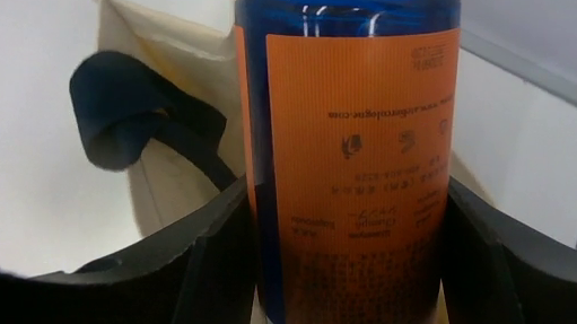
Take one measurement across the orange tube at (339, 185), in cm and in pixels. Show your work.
Physical span ~ 4.9 cm
Edges: (248, 185), (447, 185)
Apparent span = 447 - 248 = 199 px
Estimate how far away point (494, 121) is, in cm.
51.7
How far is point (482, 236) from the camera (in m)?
0.089
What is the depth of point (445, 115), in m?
0.101
